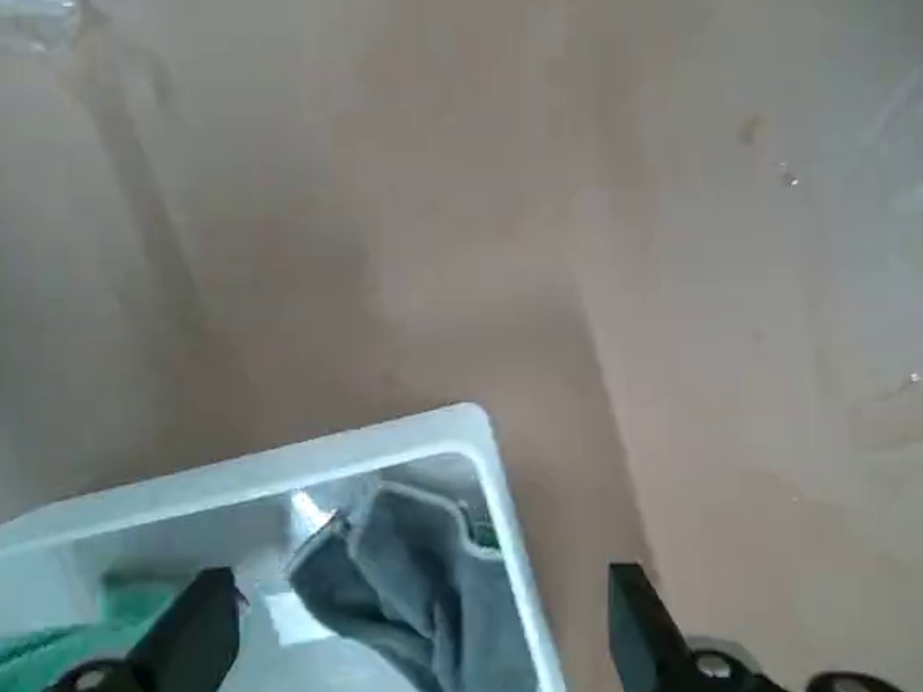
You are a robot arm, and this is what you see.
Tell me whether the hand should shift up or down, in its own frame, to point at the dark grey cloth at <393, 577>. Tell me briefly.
Move the gripper down.

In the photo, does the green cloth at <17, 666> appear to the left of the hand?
Yes

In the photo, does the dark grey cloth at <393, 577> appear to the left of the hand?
Yes

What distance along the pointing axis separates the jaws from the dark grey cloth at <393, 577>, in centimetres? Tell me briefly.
18cm ahead.

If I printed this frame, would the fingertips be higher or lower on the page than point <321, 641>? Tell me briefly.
The fingertips are higher in the frame.

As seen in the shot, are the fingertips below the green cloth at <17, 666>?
No.

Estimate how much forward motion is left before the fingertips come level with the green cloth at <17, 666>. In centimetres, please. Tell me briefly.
Approx. 15cm.

